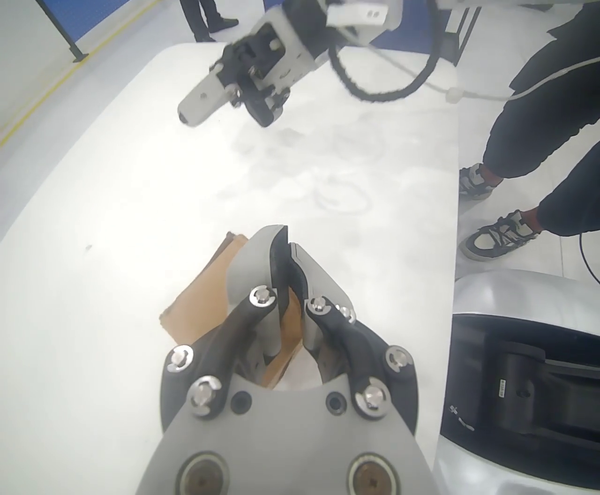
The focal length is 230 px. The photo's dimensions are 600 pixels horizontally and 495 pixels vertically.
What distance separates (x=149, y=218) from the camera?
284mm

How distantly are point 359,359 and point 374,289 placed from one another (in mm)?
158

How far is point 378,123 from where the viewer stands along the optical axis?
0.30m

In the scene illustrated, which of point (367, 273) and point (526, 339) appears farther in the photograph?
point (526, 339)

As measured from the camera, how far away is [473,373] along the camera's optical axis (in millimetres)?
515

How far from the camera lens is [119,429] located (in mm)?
191

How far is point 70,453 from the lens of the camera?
0.608 feet

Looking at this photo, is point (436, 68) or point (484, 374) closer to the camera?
point (436, 68)

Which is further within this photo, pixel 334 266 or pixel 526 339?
pixel 526 339

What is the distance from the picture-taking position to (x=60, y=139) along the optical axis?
1596 millimetres

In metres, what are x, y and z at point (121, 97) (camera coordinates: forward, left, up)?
(0.408, 0.328, 0.289)

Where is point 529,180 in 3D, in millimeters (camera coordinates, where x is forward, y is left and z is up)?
(988, -1140, 322)

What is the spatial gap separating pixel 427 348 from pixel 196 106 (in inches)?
11.22

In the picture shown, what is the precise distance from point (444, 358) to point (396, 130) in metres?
0.27

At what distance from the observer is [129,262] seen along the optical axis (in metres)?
0.26

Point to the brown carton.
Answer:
[202,299]

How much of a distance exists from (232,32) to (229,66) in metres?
2.50

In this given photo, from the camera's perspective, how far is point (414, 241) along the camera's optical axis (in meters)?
0.23
